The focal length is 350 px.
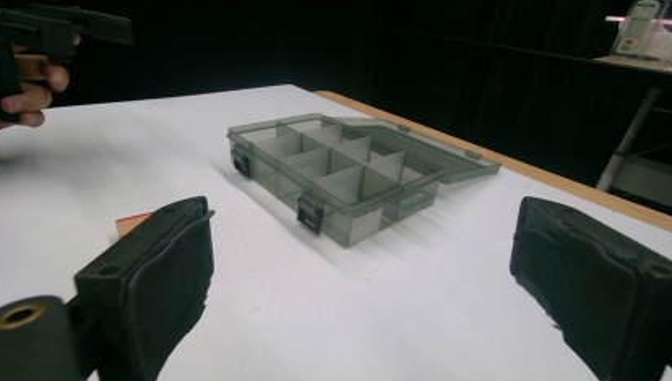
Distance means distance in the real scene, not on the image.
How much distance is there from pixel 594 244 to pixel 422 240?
9.58 inches

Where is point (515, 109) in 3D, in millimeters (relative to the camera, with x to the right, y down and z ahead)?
(863, -392, 1701)

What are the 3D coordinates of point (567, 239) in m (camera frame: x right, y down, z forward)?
(0.049, 0.010, 0.075)

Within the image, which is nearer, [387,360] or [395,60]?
[387,360]

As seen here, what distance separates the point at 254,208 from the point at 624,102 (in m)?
1.777

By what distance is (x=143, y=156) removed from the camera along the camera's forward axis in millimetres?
395

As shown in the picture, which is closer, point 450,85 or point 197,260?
point 197,260

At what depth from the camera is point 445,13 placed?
1534 millimetres

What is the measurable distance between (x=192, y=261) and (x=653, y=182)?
182.9 centimetres

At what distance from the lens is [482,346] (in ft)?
0.718

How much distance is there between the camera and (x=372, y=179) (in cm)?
33.0

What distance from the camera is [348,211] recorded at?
10.42 inches

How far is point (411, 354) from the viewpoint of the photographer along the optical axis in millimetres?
208

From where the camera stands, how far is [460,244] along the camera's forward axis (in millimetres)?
309

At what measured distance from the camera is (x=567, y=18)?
1.288 m

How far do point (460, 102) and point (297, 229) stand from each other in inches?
54.97

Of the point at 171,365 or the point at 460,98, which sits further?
the point at 460,98
